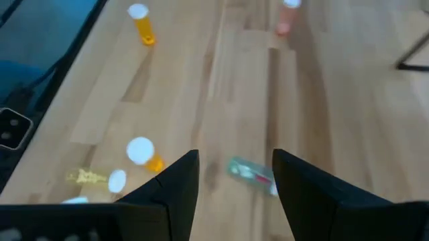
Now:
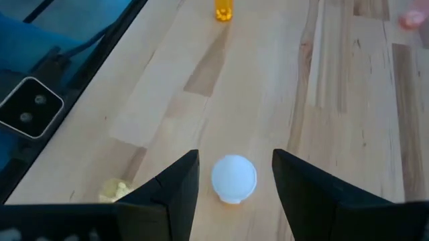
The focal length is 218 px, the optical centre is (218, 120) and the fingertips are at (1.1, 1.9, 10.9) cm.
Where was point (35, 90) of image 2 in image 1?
[9, 116]
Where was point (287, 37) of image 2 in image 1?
[196, 51]
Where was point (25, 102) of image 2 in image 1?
[3, 125]
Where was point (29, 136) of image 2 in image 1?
[9, 148]
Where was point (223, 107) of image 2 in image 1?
[150, 109]
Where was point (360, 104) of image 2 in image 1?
[243, 95]
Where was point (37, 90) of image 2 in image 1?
[11, 116]
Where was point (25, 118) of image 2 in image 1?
[5, 136]
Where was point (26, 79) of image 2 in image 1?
[2, 109]
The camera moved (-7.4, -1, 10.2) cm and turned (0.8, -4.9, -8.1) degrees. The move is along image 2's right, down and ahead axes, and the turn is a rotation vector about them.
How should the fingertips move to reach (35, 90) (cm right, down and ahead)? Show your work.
Same point in image 1: (9, 116)
Lens distortion: small
With the camera's turn undone = (9, 116) rotated by (-0.8, 4.9, 8.1) degrees = (44, 93)
Disparity in x = 44 - 35 = 9 px, too small to triangulate
Estimated depth: about 18.1 cm
Right of the camera: about -15.5 cm
Down from the camera: about -2.5 cm
From the fingertips = (right, down, depth) - fingertips = (-15.5, -2.5, 18.1) - (1.1, 1.9, 10.9) = (-16.6, -4.4, 7.2) cm
Between the fingers? no
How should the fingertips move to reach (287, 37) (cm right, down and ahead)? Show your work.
Same point in image 1: (196, 51)
Lens distortion: small
With the camera's turn undone = (196, 51) rotated by (-0.8, 4.9, 8.1) degrees = (224, 53)
Disparity in x = 224 - 287 = -63 px
Pixels from centre = 224 - 218 = 6 px
Depth = (focal length * move right - pixels from centre * move ahead) / disparity = (218 * (-7.4) - 6 * 10.2) / (-63) = (-1613.2 - 61.2) / (-63) = -1674.4 / (-63) = 26.6 cm
Right of the camera = (x - centre x) * depth / focal length = (287 - 218) * 26.6 / 218 = 8.4 cm
Down from the camera = (y - centre y) * depth / focal length = (37 - 120) * 26.6 / 218 = -10.1 cm
From the fingertips = (right, down, depth) - fingertips = (8.4, -10.1, 26.6) - (1.1, 1.9, 10.9) = (7.3, -12.0, 15.7) cm
Between the fingers? no
